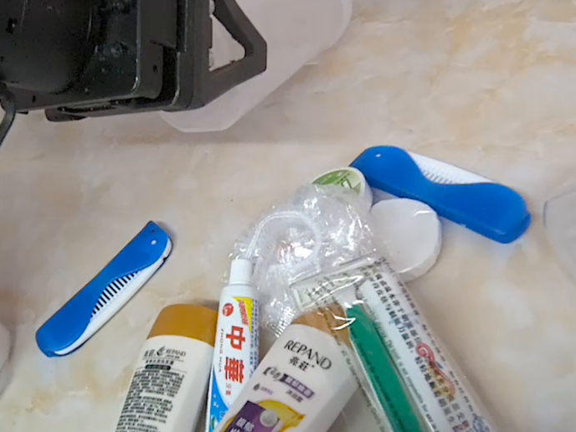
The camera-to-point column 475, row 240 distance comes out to 29.0 cm.
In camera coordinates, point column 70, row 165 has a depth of 43.3 cm.
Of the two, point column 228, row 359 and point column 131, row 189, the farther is point column 131, row 189.
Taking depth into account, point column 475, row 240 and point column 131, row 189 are 23.1 cm apart.
